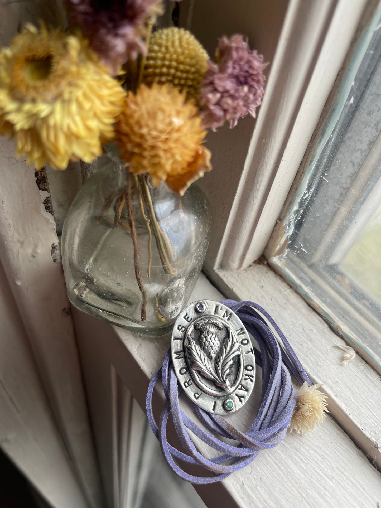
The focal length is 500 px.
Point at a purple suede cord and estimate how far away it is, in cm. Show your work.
Pixel: (265, 417)
Endpoints: (175, 472), (286, 339)
Size in the image = sqrt((286 - 175)^2 + (472 - 339)^2) = 173 px
Real size ≈ 6.8 cm
Distance = focal length * real size / size in the image = 500 * 6.8 / 173 = 19.7 cm
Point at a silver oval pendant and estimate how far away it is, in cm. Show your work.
Pixel: (213, 356)
Endpoints: (197, 301), (228, 412)
Size in the image = sqrt((228 - 197)^2 + (412 - 301)^2) = 115 px
Real size ≈ 4.7 cm
Distance = focal length * real size / size in the image = 500 * 4.7 / 115 = 20.4 cm
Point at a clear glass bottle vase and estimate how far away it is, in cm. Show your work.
Pixel: (120, 257)
Endpoints: (126, 169), (136, 332)
Size in the image = sqrt((136 - 126)^2 + (332 - 169)^2) = 163 px
Real size ≈ 6.8 cm
Distance = focal length * real size / size in the image = 500 * 6.8 / 163 = 20.9 cm
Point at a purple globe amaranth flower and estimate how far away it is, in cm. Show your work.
Pixel: (231, 83)
Endpoints: (215, 129), (245, 38)
Size in the image = sqrt((245 - 215)^2 + (129 - 38)^2) = 96 px
Real size ≈ 2.8 cm
Distance = focal length * real size / size in the image = 500 * 2.8 / 96 = 14.6 cm
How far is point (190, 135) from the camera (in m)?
0.14
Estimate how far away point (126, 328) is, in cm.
22.5
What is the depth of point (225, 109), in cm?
14.5
